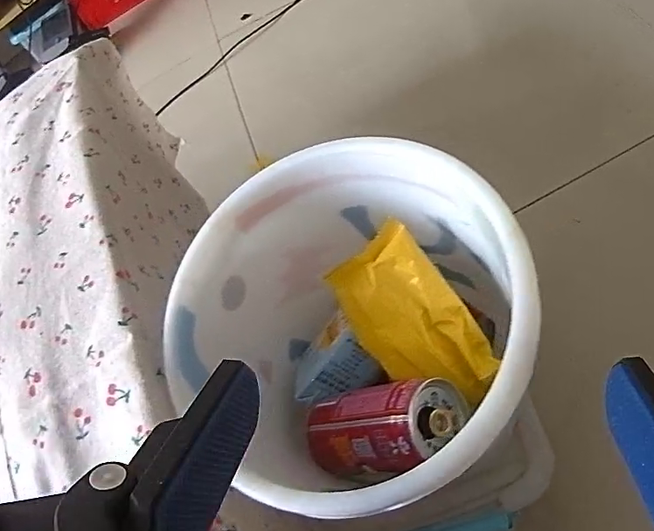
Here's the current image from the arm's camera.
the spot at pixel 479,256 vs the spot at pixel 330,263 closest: The spot at pixel 479,256.
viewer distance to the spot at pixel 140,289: 303 millimetres.
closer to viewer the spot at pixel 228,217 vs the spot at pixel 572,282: The spot at pixel 228,217.
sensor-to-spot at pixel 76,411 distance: 265 millimetres.
